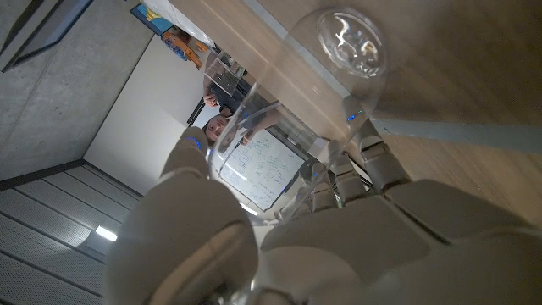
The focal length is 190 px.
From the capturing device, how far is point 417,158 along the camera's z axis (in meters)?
0.171

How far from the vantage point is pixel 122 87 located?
193.4cm

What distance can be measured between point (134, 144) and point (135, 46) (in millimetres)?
909

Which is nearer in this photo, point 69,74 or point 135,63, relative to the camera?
point 69,74

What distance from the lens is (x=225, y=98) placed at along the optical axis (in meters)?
1.427

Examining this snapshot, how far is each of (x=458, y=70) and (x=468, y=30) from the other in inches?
0.75

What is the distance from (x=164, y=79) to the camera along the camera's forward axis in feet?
6.463

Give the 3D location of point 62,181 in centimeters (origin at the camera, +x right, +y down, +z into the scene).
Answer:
(-190.4, 16.6, 170.4)

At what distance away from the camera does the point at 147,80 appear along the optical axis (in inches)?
76.88

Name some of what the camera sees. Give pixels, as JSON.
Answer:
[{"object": "clear bottle", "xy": [288, 110]}]

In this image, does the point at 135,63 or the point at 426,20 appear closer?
the point at 426,20

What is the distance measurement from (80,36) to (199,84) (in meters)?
0.917

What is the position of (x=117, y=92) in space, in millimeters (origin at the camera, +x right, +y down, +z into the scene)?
(-1579, -649, 1916)

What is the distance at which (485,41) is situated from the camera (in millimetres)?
63

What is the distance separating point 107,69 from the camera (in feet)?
5.382

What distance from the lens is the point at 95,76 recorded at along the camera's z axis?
1.561 metres

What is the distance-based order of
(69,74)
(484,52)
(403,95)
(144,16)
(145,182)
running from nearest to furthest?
(484,52) → (403,95) → (144,16) → (69,74) → (145,182)
